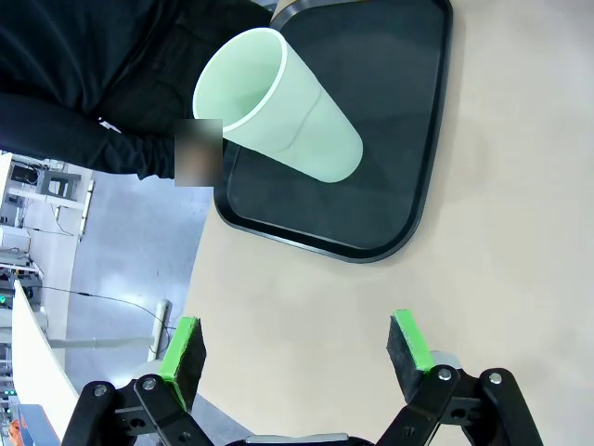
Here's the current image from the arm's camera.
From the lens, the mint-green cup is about 21 cm away.
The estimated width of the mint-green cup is 7 cm.
